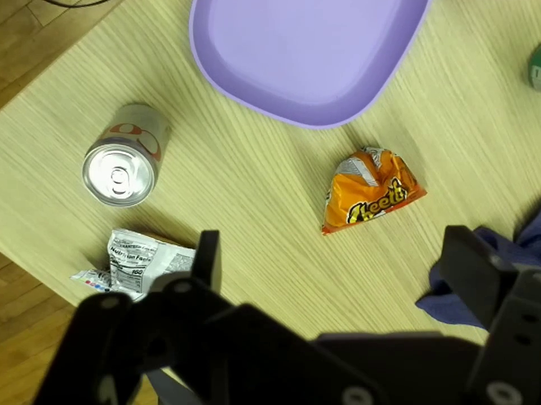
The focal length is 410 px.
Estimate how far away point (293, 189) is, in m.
0.445
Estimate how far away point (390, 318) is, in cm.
54.8
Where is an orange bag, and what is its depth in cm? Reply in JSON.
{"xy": [368, 191], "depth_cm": 37.3}
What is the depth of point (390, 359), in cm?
9.0
